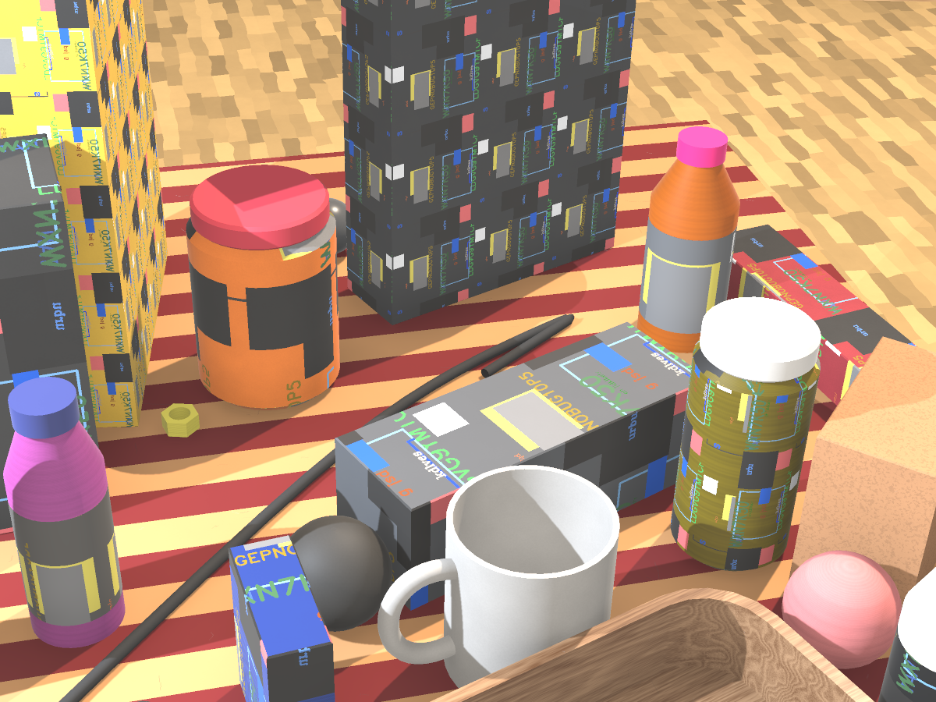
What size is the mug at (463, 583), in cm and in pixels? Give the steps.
Actual size: about 12.1 cm
Endpoints: (377, 623), (617, 513)
Size in the image = sqrt((617 - 377)^2 + (623 - 513)^2) = 264 px
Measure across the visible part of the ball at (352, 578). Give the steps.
Actual size: about 5.4 cm
Endpoints: (328, 515), (369, 619)
Size in the image = sqrt((369 - 328)^2 + (619 - 515)^2) = 112 px
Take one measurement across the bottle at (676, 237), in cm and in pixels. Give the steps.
Actual size: about 5.4 cm
Endpoints: (646, 234), (734, 245)
Size in the image = sqrt((734 - 646)^2 + (245 - 234)^2) = 89 px
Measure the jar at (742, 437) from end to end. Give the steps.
Actual size: about 14.5 cm
Endpoints: (718, 569), (768, 298)
Size in the image = sqrt((768 - 718)^2 + (569 - 298)^2) = 276 px
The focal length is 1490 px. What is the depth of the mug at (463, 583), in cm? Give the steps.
Depth = focal length * actual size / size in the image = 1490 * 12.1 / 264 = 68.3 cm
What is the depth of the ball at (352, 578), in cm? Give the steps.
Depth = focal length * actual size / size in the image = 1490 * 5.4 / 112 = 71.8 cm
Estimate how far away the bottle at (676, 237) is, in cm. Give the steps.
Depth = focal length * actual size / size in the image = 1490 * 5.4 / 89 = 90.4 cm
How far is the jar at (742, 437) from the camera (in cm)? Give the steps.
Depth = focal length * actual size / size in the image = 1490 * 14.5 / 276 = 78.3 cm
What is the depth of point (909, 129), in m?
3.023
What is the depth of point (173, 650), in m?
0.732
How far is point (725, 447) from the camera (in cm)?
74.1
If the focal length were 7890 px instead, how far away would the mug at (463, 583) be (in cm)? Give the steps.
Depth = focal length * actual size / size in the image = 7890 * 12.1 / 264 = 361.6 cm
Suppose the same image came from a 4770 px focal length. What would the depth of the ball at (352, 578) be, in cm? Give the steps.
Depth = focal length * actual size / size in the image = 4770 * 5.4 / 112 = 230.0 cm
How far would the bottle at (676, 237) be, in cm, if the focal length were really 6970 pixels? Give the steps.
Depth = focal length * actual size / size in the image = 6970 * 5.4 / 89 = 422.9 cm
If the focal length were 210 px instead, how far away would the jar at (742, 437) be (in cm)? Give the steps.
Depth = focal length * actual size / size in the image = 210 * 14.5 / 276 = 11.0 cm
